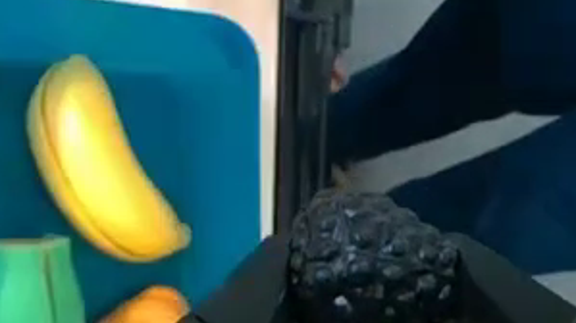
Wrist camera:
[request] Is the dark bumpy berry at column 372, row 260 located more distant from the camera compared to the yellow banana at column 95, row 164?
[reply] no
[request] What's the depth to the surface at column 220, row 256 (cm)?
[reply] 27 centimeters
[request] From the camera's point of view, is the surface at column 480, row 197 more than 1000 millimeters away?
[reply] no
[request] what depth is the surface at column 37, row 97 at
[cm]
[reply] 26 centimeters
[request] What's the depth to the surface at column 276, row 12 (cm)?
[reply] 34 centimeters
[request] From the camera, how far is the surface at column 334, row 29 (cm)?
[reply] 32 centimeters
